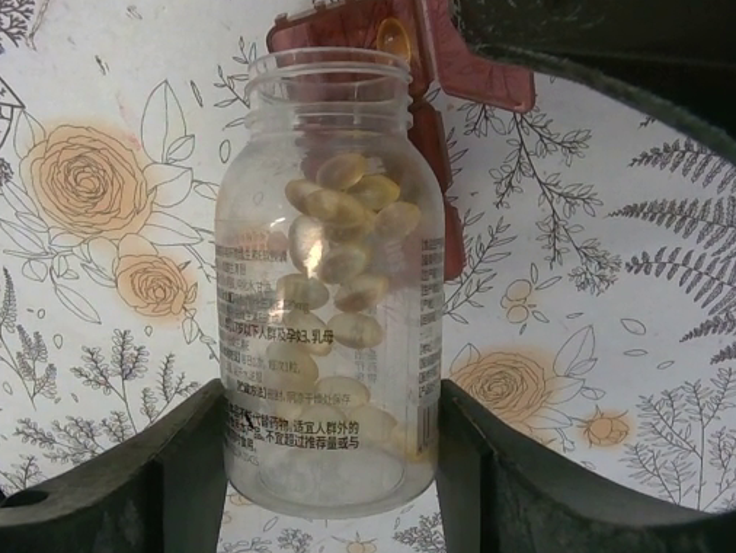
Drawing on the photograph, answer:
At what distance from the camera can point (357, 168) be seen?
10.8 centimetres

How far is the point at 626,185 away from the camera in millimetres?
193

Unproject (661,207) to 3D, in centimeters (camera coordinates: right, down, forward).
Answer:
(9.9, -2.3, 19.8)

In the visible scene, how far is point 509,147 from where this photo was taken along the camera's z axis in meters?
0.185

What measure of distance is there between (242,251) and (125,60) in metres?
0.093

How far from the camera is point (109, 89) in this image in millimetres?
169

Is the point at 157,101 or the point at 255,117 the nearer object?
the point at 255,117

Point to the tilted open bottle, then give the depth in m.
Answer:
(261, 331), 0.110 m

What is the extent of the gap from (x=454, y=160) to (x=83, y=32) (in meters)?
0.116

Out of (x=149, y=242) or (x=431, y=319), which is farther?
(x=149, y=242)

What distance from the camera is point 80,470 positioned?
0.076m

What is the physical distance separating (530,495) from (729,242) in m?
0.179

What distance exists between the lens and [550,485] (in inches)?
2.82

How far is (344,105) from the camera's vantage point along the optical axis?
11.0cm

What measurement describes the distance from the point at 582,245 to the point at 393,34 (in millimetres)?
100

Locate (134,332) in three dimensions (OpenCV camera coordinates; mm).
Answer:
(-90, 22, 214)

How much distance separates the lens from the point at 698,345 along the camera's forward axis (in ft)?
0.751
